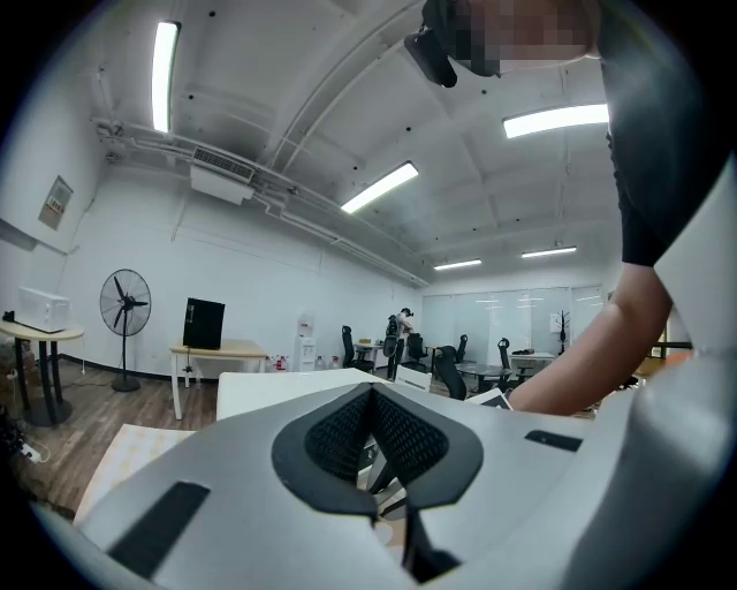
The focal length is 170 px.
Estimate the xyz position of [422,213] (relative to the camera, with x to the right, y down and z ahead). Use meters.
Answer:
(1.150, -1.810, 3.541)

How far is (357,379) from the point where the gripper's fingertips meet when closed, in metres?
0.403

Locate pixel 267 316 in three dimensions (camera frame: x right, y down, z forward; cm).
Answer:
(-170.9, 34.1, 268.2)

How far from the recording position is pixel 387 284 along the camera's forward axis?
489.9cm

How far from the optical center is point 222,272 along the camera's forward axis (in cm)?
220.6

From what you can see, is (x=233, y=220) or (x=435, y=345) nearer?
(x=233, y=220)

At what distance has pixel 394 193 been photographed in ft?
9.896

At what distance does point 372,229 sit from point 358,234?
396mm

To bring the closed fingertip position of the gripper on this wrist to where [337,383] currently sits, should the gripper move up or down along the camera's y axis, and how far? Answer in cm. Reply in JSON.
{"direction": "down", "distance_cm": 17.2}

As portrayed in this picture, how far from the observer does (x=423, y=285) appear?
19.452ft

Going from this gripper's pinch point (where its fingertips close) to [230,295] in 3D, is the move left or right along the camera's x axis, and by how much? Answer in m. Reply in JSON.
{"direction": "left", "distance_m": 2.147}

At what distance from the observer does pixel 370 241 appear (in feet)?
13.467

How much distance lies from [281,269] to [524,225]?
17.000 ft

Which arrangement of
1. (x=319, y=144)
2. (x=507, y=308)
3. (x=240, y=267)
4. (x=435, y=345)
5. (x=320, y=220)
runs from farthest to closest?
1. (x=435, y=345)
2. (x=507, y=308)
3. (x=320, y=220)
4. (x=240, y=267)
5. (x=319, y=144)

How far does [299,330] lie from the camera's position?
2991 millimetres

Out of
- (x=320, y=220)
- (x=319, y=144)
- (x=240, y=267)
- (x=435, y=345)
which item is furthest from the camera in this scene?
(x=435, y=345)

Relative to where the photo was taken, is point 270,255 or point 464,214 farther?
point 464,214

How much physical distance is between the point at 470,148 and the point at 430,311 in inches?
180.63

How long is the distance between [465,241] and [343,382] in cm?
464.9

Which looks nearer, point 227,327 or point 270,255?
point 227,327

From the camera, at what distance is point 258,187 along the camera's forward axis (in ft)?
6.824

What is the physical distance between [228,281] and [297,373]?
107.47 inches

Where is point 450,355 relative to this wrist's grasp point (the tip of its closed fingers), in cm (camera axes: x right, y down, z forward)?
(94.0, 64.2, 176.5)

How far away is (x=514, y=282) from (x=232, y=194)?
6353 mm

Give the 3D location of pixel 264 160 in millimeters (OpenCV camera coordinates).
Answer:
(-1537, -1980, 1941)

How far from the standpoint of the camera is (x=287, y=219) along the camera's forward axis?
256.4 cm

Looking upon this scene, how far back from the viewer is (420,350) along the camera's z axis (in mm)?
5357
